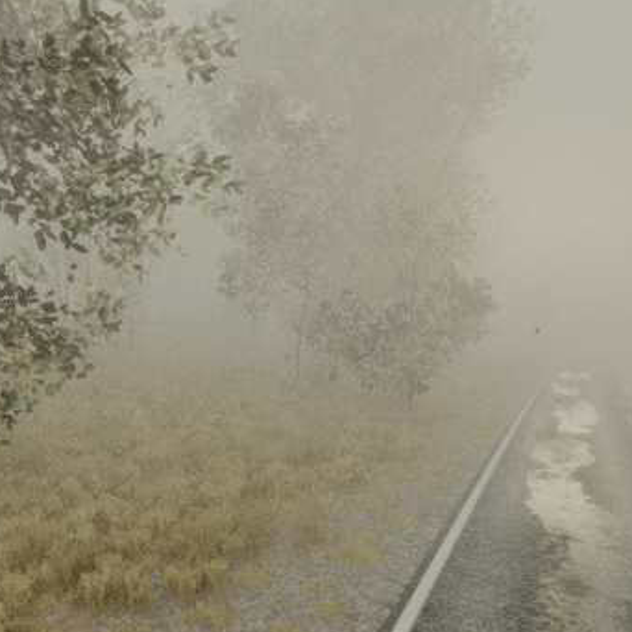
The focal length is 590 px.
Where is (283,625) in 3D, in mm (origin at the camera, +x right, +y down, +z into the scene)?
(-356, 3382, 6137)

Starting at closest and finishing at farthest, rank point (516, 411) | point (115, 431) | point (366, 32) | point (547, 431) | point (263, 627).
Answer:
point (263, 627)
point (115, 431)
point (547, 431)
point (366, 32)
point (516, 411)

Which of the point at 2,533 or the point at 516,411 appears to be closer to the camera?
the point at 2,533

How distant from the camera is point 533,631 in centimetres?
632

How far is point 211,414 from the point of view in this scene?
1526 cm

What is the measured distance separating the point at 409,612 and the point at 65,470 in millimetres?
6773

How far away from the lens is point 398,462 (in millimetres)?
13786

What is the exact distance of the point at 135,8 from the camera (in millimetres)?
7449

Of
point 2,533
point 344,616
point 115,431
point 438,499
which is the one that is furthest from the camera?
point 115,431

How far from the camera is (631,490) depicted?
1231 centimetres

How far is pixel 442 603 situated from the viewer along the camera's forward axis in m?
6.85

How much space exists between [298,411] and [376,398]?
5.04 m

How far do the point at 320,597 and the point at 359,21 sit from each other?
777 inches

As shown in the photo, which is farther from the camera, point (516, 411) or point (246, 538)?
point (516, 411)

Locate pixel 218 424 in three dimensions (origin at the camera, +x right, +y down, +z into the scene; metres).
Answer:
(-2.62, 2.97, 15.59)

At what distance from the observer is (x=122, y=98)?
7.15 metres

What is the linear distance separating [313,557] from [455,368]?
2866 cm

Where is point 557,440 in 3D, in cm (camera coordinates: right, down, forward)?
(697, 370, 1709)

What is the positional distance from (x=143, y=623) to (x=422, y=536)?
4.78 meters

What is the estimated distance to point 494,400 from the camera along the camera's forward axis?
85.2 ft

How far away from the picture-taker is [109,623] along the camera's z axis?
6013 mm

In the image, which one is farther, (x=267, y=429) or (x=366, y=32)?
(x=366, y=32)
